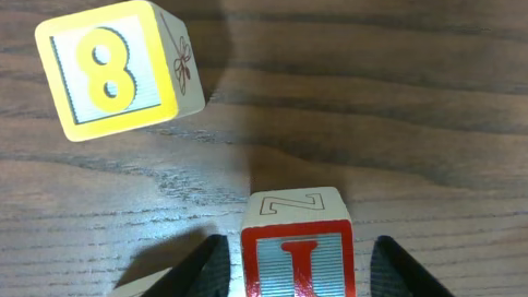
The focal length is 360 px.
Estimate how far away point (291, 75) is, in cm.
11.8
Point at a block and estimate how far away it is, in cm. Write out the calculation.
Location: (114, 47)
Opposite edges: (105, 7), (134, 128)
Size in pixels = √((134 − 105)² + (128 − 7)²) = 124 px
Actual size ≈ 2.9 cm
Distance from the camera = focal length × actual size / size in pixels = 360 × 2.9 / 124 = 8.4 cm
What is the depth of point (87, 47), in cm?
8.5
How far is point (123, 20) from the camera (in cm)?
8.4
